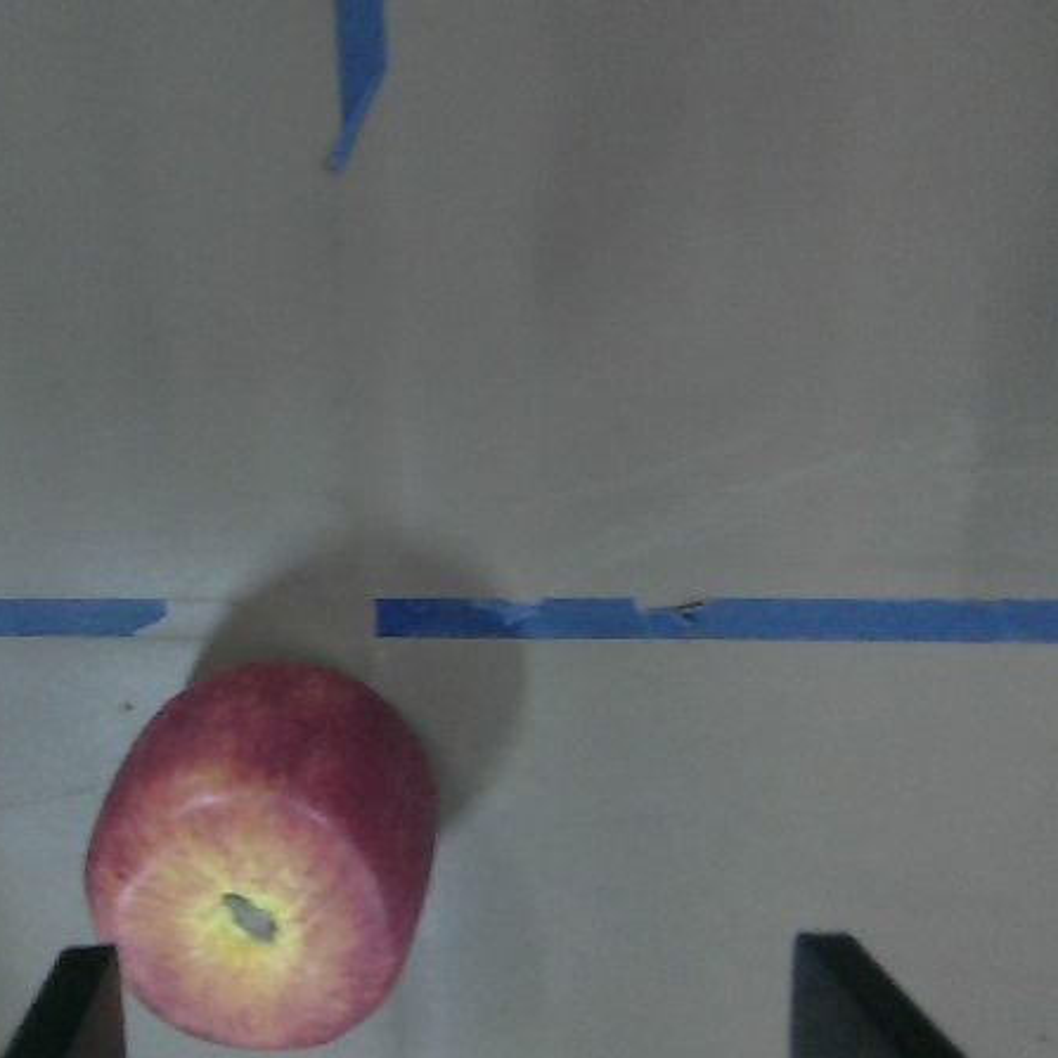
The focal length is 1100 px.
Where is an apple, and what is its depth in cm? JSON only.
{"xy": [266, 822], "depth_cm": 21.3}
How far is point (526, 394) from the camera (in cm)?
23.0
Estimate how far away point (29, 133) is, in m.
0.228
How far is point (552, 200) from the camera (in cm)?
21.6
